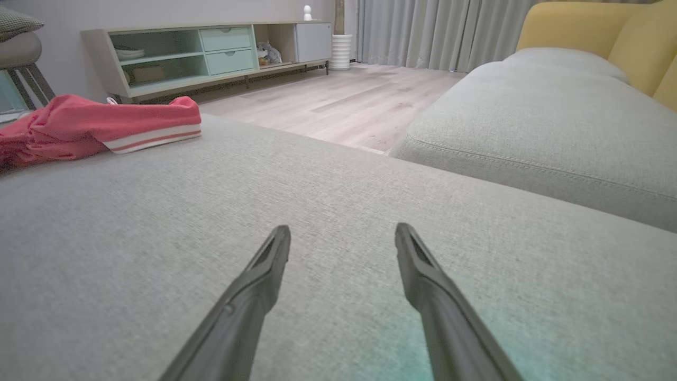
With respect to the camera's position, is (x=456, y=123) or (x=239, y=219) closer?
(x=239, y=219)

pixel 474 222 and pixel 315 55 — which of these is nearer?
pixel 474 222

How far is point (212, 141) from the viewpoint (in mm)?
310

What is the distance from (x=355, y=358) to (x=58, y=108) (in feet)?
1.223

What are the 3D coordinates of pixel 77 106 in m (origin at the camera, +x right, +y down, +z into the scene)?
(-0.267, -0.108, 0.254)

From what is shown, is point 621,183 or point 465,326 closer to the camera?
point 465,326

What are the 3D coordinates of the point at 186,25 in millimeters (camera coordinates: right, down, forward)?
(-965, -1185, 1608)

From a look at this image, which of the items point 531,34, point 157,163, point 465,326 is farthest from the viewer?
point 531,34

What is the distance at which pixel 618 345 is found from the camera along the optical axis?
0.103 m

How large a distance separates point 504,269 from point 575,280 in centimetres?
3.6

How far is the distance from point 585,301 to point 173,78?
7.725 feet

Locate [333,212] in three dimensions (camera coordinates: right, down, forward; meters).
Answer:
(-0.004, 0.001, 0.179)

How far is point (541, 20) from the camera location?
1.879m

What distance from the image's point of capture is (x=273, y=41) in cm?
244.7

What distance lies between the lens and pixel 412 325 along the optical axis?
0.112 m

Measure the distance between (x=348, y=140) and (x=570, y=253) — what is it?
4.040ft

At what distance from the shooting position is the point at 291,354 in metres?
0.103

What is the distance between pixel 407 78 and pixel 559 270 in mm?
2942

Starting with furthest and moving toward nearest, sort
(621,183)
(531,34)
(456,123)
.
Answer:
(531,34) > (456,123) > (621,183)

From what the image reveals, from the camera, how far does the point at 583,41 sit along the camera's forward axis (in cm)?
173.9

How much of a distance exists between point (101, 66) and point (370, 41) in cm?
297.7

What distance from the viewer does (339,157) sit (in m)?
0.275

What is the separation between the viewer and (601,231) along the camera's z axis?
176 millimetres
